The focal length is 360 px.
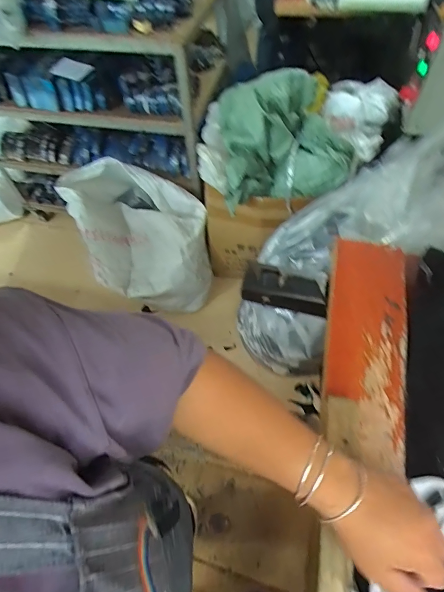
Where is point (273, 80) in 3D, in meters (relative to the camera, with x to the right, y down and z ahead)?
(0.187, -0.780, 1.287)

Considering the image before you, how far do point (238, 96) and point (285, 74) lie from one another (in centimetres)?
17.5

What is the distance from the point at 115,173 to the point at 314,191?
31.20 inches

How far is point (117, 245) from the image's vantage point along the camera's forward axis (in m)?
1.454

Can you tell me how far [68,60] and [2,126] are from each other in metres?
0.490

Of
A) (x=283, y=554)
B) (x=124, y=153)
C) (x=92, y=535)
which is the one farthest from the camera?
(x=124, y=153)

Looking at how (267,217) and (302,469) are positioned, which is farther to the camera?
(267,217)

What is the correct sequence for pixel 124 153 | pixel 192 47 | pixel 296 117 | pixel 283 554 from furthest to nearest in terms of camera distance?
pixel 124 153 > pixel 192 47 > pixel 296 117 > pixel 283 554

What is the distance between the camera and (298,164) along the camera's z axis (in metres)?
1.254

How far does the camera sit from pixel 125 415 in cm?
26.8

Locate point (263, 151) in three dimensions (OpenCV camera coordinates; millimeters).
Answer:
(145, -509, 1255)

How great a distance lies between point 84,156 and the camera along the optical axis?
147.8 cm

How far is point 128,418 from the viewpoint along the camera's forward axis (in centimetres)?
27.4

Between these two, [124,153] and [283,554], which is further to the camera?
[124,153]

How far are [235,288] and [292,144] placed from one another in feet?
2.565

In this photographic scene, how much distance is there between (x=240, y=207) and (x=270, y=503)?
40.63 inches

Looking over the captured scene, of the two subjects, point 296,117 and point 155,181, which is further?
point 155,181

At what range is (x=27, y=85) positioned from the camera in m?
1.233

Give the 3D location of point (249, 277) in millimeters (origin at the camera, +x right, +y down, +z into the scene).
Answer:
(49, -34, 649)

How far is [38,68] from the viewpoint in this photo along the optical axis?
117.2cm

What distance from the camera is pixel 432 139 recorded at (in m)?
0.724

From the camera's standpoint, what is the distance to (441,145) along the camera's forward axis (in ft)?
2.357

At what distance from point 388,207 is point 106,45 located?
3.109ft
